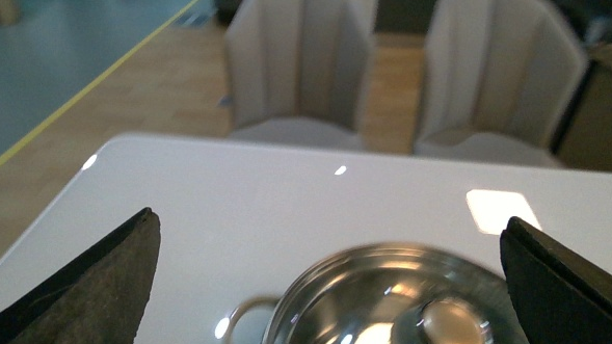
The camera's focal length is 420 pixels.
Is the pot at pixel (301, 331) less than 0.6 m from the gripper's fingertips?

Yes.

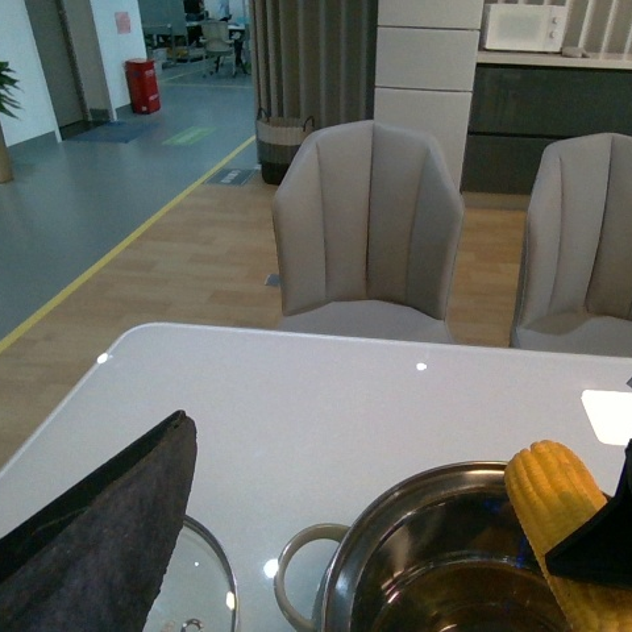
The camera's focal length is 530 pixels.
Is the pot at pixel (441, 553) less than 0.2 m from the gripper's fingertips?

No.

